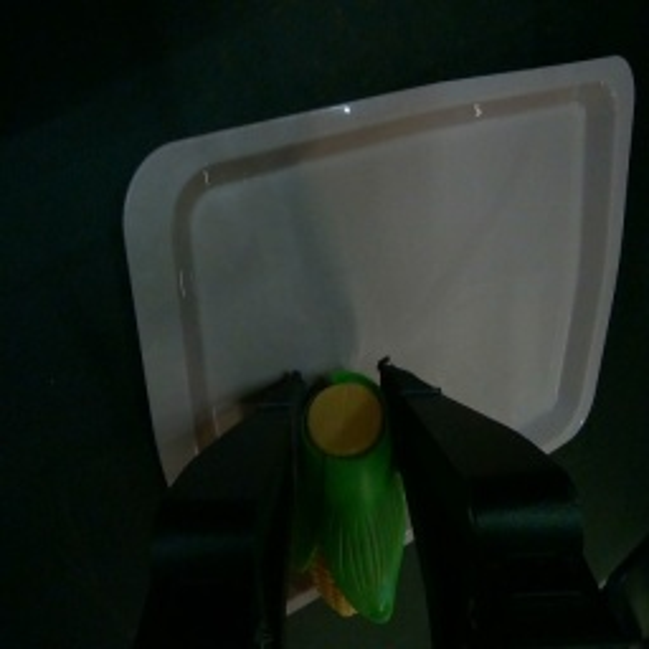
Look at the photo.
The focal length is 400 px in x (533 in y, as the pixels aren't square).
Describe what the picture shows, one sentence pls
In a dimly lit view, a black two-finger gripper holds a green and yellow toy ear of corn over a pale, shallow tray on a dark surface.
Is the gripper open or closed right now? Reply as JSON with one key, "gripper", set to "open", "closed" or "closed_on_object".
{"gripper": "closed_on_object"}
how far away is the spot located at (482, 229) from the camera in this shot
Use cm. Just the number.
16.3
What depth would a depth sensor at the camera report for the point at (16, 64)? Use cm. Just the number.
9.6
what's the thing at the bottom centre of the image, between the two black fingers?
It's a toy ear of corn with a green husk.
